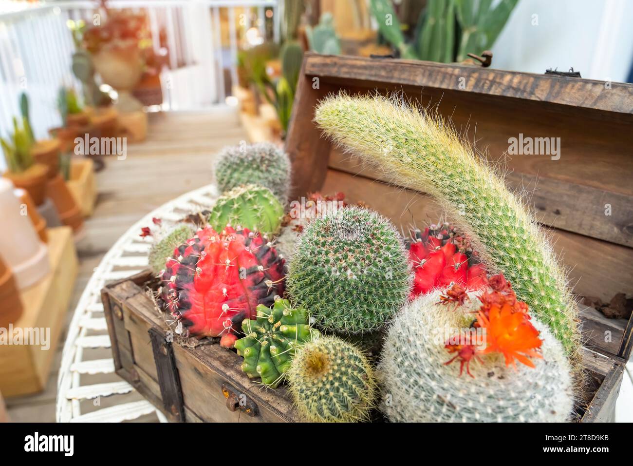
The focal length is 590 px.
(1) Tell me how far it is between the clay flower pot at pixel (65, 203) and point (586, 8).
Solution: About 1084 mm.
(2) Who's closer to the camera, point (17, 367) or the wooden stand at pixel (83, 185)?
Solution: That would be point (17, 367).
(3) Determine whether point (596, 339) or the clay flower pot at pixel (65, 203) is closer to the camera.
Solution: It's point (596, 339).
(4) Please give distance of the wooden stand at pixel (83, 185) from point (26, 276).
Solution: Looks like 437 mm.
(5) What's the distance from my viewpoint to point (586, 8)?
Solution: About 873 mm.
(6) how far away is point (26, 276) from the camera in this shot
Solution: It's 994 mm away.
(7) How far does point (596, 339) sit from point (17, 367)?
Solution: Approximately 844 mm.
